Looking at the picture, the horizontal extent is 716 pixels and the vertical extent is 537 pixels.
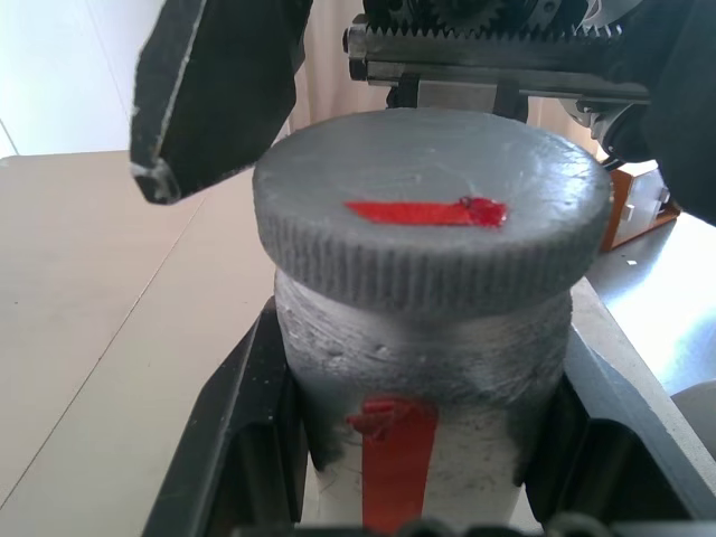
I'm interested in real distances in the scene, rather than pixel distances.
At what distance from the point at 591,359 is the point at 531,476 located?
2.2 cm

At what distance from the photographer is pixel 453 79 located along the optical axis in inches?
3.79

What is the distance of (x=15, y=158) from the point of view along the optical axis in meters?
0.776

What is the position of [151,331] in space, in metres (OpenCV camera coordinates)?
(-0.168, 0.050, 0.354)

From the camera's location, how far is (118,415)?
28.7 cm

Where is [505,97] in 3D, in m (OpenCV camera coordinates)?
(0.032, -0.038, 0.097)

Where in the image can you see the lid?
(431, 225)

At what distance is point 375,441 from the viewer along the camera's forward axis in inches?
2.45

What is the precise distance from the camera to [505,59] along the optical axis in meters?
0.092

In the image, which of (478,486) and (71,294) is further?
(71,294)

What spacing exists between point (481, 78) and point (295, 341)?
0.232 ft

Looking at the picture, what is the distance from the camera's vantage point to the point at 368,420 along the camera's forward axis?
0.060 meters

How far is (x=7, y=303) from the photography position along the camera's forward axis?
0.399m

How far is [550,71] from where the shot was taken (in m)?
0.092

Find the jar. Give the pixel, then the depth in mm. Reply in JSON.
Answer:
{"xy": [446, 380], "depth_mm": 57}

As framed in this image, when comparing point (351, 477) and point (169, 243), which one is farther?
point (169, 243)

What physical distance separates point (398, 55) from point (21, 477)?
31.3 cm

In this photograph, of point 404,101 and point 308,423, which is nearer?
point 308,423
